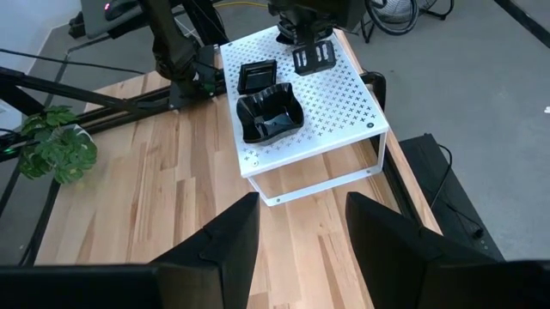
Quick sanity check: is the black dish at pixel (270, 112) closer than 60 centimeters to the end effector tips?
yes

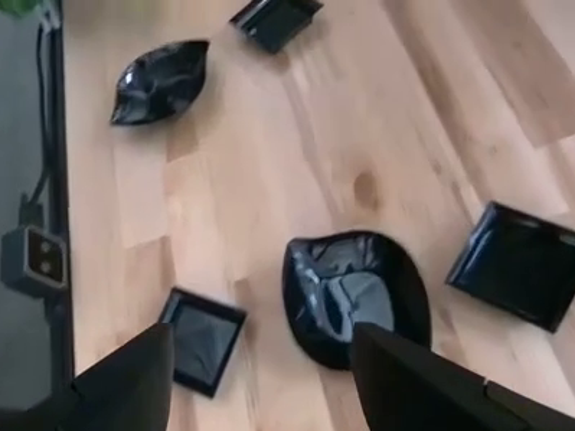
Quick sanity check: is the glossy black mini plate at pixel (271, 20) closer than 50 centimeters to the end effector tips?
yes

